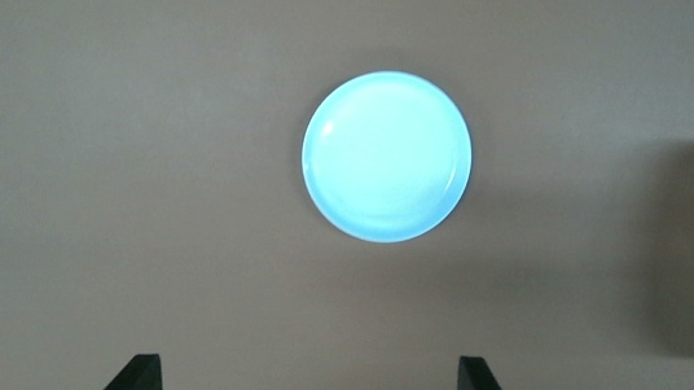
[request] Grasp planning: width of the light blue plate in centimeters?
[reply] 18.7 cm
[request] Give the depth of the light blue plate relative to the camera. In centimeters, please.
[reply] 56.1 cm
